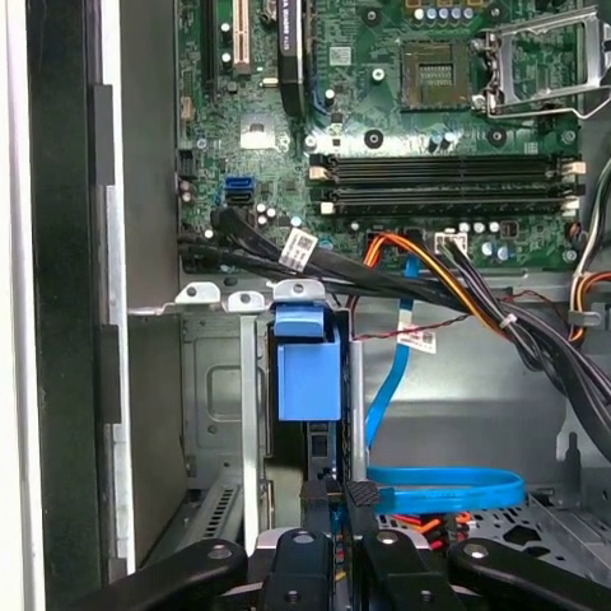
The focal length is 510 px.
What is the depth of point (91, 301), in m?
0.16
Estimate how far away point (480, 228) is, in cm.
29.6
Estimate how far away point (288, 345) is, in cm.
17.0
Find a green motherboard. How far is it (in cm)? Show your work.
Position in the image: (396, 66)
Endpoints: (180, 135), (578, 135)
Apparent size = 578 - 180 = 398 px
Actual size ≈ 24.2 cm
Distance from the camera = focal length · actual size / apparent size = 510 · 24.2 / 398 = 31.0 cm
